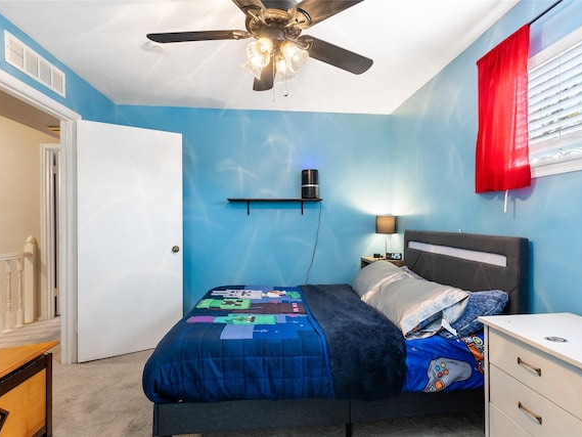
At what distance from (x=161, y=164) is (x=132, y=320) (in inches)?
62.3

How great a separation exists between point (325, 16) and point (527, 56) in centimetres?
120

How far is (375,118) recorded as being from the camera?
138 inches

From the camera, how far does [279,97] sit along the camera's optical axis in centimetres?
311

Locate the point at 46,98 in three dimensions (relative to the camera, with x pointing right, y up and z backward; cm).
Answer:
(-189, 93, -231)

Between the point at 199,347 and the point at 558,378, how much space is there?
1.52 metres

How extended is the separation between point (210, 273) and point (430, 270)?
2.36m

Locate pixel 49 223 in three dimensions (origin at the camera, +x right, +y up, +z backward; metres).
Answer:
(-3.06, -0.06, -3.78)

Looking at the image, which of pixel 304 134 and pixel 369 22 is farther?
pixel 304 134

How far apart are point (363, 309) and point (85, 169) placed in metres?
2.72

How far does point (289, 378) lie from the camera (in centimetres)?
147

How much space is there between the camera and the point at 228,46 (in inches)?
87.0

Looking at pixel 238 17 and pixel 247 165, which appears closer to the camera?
pixel 238 17

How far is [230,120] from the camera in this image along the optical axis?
11.2 feet

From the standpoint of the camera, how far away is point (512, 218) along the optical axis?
1737mm

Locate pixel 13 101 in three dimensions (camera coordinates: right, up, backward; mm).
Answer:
(-2335, 986, -2517)

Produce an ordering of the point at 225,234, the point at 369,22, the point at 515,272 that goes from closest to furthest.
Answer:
the point at 515,272
the point at 369,22
the point at 225,234

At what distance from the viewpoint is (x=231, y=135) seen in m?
3.43

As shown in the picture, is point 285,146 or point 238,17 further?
point 285,146

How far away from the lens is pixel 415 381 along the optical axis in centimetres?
148

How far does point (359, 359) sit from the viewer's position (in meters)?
1.48

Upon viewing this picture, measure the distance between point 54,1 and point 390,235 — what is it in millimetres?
3522

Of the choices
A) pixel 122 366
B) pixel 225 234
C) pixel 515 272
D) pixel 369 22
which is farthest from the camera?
pixel 225 234
